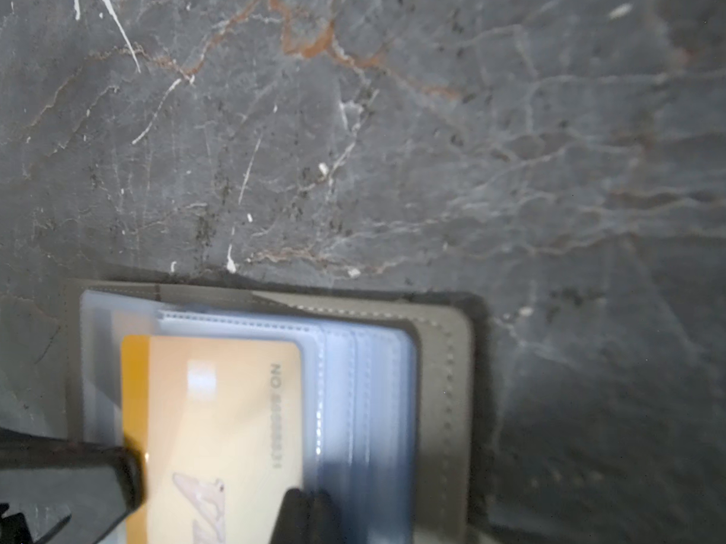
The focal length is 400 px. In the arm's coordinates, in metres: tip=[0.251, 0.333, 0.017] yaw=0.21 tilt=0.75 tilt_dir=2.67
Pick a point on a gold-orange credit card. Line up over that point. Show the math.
Gold-orange credit card: at (212, 394)
Where the gripper would land: (332, 494)
Error right in the picture ~ -0.029 m
Error up in the picture ~ 0.023 m
Picture right, in the arm's axes = (cos(yaw), sin(yaw)) = (cos(0.21), sin(0.21)) = (0.978, 0.208)
Picture up, in the arm's axes = (-sin(yaw), cos(yaw)) = (-0.208, 0.978)
Move = error right * picture right + error up * picture up = -0.029 * (0.978, 0.208) + 0.023 * (-0.208, 0.978) = (-0.033, 0.016) m
New position = tip + move = (0.251, 0.333) + (-0.033, 0.016) = (0.218, 0.349) m
Length of the move = sqrt((-0.033)**2 + 0.016**2) = 0.037 m
Lined up before the move (within 0.02 m)? 0.037 >= 0.02, so no
